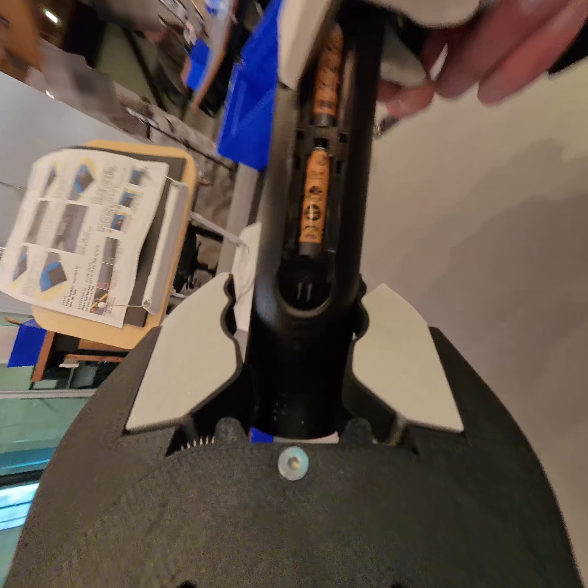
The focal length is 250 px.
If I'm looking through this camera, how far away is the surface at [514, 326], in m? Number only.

0.176

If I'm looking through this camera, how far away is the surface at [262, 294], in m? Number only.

0.098

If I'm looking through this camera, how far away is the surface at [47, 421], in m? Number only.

4.080

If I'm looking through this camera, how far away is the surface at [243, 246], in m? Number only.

0.550

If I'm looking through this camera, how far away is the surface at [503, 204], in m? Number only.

0.196

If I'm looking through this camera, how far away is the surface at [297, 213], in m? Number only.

0.096

